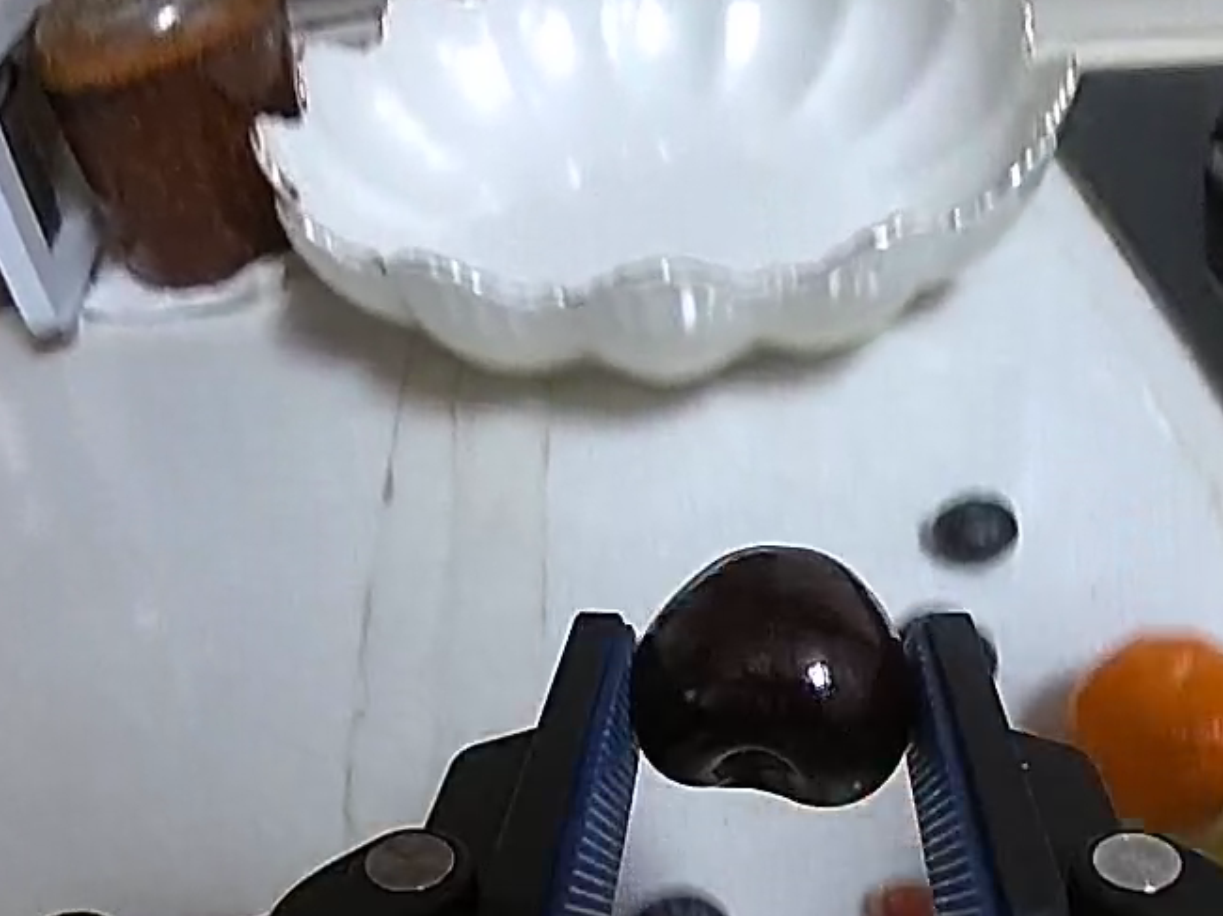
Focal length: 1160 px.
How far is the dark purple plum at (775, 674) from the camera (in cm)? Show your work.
Physical size ≈ 2.5 cm
Endpoints: (755, 791), (798, 548)
Apparent size = √((798 − 755)² + (791 − 548)²) = 247 px
Distance from the camera = focal length × physical size ÷ apparent size = 1160 × 2.5 ÷ 247 = 11.7 cm
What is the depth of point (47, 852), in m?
0.229
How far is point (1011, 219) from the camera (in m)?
0.342
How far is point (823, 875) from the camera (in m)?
0.231
